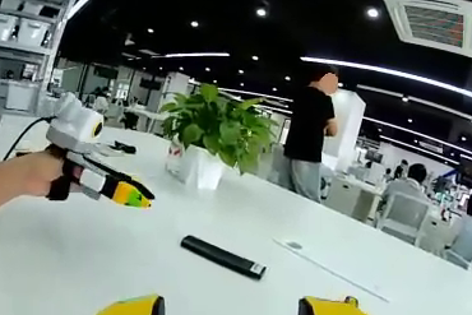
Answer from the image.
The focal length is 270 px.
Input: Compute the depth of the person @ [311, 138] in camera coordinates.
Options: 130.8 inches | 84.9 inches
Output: 84.9 inches
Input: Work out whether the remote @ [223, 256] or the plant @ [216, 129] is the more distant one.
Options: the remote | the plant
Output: the plant
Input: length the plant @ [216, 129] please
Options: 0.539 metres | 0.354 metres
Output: 0.354 metres
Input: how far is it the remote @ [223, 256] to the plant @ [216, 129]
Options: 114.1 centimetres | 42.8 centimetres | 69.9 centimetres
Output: 42.8 centimetres
